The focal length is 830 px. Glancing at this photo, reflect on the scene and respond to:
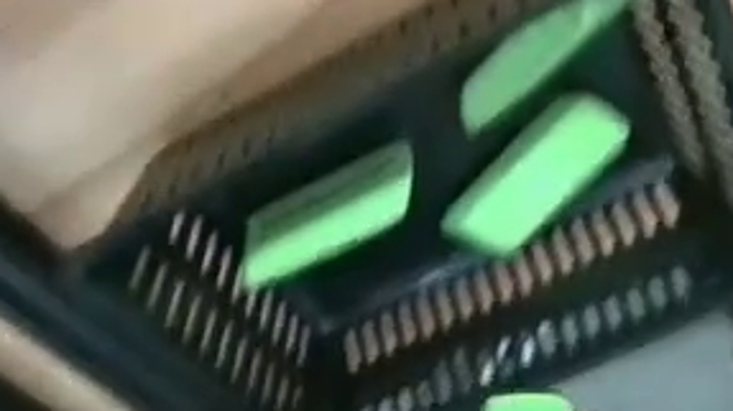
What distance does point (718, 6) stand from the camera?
16.2cm

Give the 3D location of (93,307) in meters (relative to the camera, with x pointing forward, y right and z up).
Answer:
(0.200, -0.064, -0.024)

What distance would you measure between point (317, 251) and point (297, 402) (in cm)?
5.2

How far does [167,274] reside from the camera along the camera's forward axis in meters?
0.221

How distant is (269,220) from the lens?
241mm

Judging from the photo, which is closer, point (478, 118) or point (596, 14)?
point (596, 14)

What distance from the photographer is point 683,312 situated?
223mm

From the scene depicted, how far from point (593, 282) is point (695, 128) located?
0.054 metres

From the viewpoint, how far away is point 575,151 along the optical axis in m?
0.231

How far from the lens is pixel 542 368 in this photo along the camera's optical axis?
0.235m

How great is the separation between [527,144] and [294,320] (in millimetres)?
94

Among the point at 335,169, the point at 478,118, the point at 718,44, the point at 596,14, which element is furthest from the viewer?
the point at 335,169

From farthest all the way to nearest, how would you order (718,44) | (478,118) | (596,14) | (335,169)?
1. (335,169)
2. (478,118)
3. (596,14)
4. (718,44)

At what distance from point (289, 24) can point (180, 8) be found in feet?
0.087

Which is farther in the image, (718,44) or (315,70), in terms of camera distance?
(315,70)

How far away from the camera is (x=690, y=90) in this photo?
203mm

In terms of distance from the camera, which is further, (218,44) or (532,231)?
(532,231)

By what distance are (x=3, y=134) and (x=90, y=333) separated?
0.194 ft

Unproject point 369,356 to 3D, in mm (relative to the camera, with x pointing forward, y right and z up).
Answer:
(267, 1, -49)

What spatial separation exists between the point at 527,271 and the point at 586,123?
5.2cm

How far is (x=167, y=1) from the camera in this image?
8.36 inches

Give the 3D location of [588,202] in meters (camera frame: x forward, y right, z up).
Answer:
(0.251, 0.069, 0.001)

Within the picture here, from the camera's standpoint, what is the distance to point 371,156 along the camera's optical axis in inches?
9.37
